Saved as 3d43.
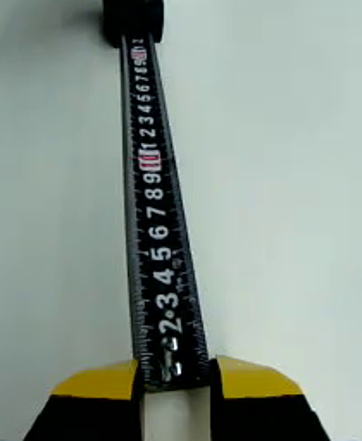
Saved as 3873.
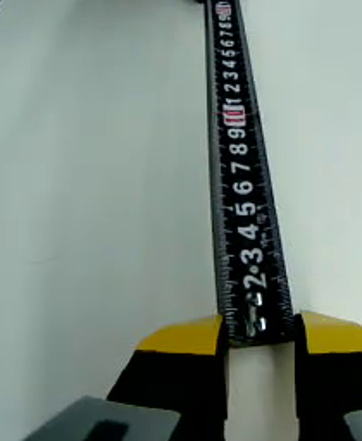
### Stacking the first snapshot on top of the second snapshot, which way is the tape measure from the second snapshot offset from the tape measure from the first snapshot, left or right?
right

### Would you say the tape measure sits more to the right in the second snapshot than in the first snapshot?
yes

